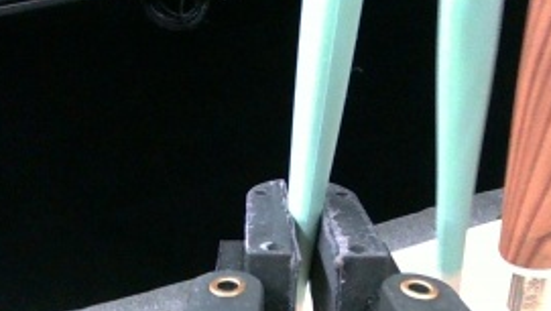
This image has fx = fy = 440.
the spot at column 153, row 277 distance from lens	118 centimetres
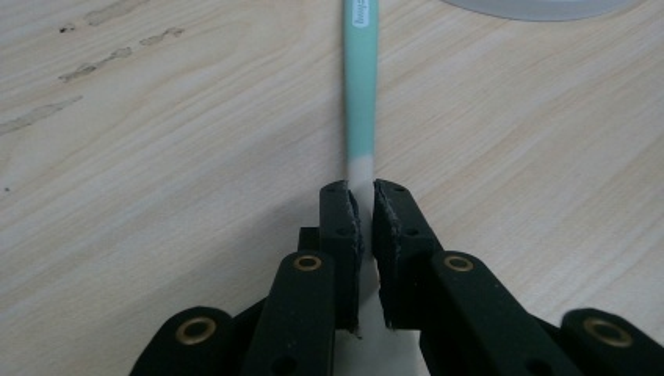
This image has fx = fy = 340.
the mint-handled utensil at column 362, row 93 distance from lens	14 centimetres
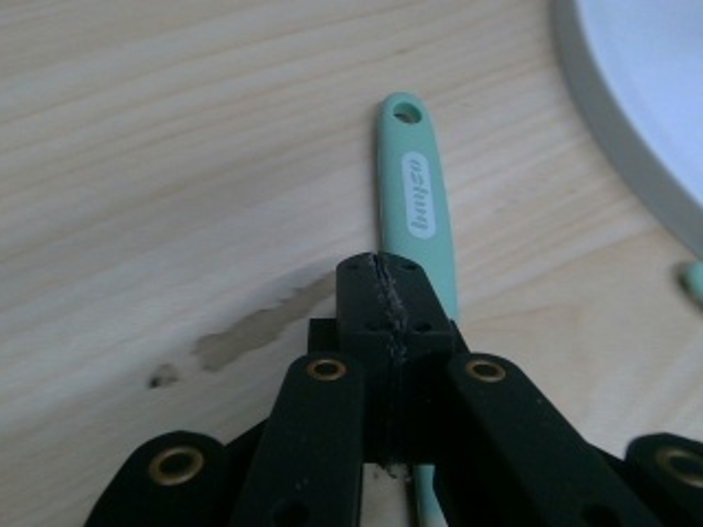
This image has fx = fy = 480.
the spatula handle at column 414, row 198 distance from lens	12 centimetres
